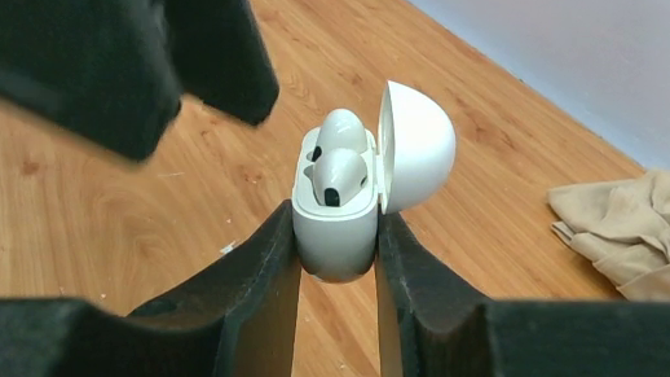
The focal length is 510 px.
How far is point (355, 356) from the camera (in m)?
0.322
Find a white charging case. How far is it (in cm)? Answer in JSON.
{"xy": [409, 163], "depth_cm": 11.1}
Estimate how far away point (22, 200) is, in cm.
36.6
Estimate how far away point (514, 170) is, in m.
0.529
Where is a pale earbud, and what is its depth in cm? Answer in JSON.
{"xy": [340, 170], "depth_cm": 11.7}
